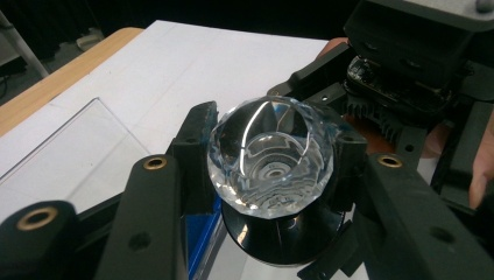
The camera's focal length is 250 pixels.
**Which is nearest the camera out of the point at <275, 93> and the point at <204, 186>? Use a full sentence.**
Of the point at <275, 93> and the point at <204, 186>, nearest the camera position is the point at <204, 186>.

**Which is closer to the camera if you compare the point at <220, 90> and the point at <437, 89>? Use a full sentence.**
Of the point at <220, 90> and the point at <437, 89>, the one in front from the camera's view is the point at <437, 89>.

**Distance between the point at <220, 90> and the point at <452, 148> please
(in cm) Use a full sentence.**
The point at <220, 90> and the point at <452, 148> are 29.4 cm apart.

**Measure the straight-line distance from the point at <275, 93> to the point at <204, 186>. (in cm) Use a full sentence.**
The actual distance between the point at <275, 93> and the point at <204, 186> is close to 8.7 cm.

